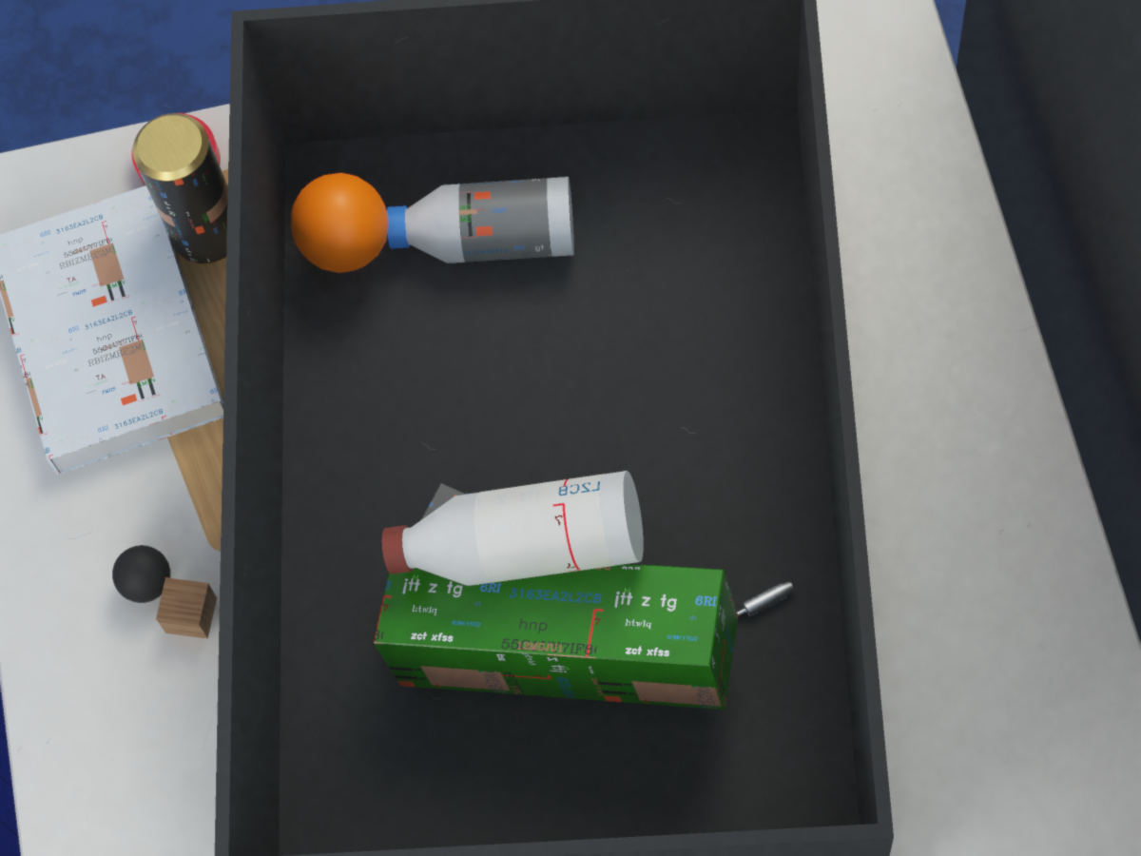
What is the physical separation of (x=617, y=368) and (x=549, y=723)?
10.42 inches

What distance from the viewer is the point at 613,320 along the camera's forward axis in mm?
1754

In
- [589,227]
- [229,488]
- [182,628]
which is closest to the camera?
[229,488]

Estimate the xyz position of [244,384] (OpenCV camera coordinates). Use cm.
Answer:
(-21.3, -2.8, 159.6)

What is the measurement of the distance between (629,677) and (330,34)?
499mm

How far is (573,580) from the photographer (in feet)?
5.139

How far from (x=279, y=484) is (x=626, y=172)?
347 millimetres

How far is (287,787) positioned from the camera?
163.3 cm

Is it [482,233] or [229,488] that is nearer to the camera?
[229,488]

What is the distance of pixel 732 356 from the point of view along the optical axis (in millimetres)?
1737

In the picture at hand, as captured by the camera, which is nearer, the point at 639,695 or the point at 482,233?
the point at 639,695

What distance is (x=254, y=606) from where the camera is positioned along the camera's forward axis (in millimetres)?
1581

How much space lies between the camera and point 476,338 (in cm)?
175.6

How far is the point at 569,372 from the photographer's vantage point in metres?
1.740

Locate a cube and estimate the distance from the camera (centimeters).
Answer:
[186,608], 165.9 centimeters

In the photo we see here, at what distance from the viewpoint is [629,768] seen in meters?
1.623

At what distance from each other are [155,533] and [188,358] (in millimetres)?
127

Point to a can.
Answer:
(184, 184)

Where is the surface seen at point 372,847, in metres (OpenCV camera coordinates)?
(-0.131, 0.277, 1.613)
